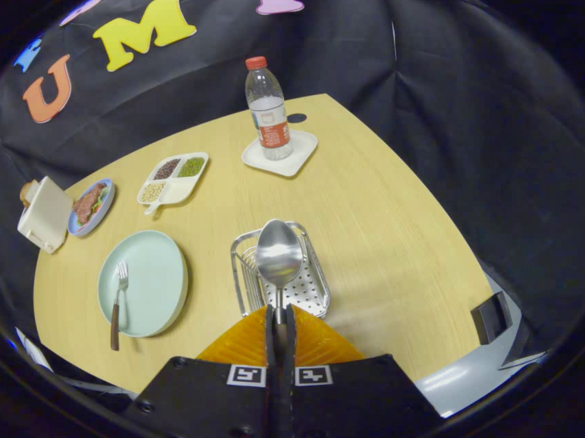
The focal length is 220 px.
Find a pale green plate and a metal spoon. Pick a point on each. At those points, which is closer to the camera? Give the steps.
Pale green plate: at (155, 294), depth: about 27.5 cm
Metal spoon: at (271, 242), depth: about 16.5 cm
Comparison: 16.5 < 27.5
Closer: metal spoon
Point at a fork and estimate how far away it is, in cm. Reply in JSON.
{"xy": [122, 265], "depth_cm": 31.2}
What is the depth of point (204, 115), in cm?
71.9
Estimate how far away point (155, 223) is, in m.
0.38
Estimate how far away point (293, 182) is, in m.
0.39
